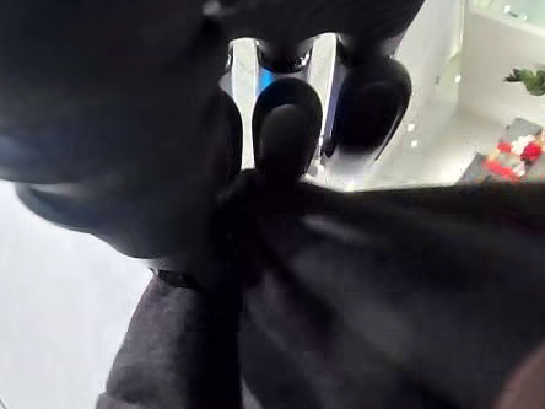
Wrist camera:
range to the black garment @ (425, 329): 78 mm
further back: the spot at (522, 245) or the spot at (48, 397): the spot at (48, 397)
